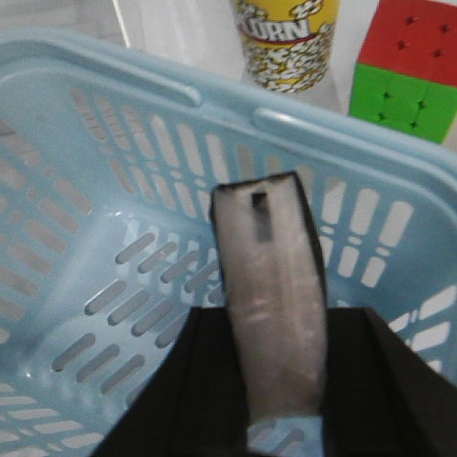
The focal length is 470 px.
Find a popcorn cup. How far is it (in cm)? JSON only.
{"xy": [286, 33], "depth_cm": 38.9}
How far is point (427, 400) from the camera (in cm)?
7.7
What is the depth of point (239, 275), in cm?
9.3
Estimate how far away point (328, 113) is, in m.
0.236
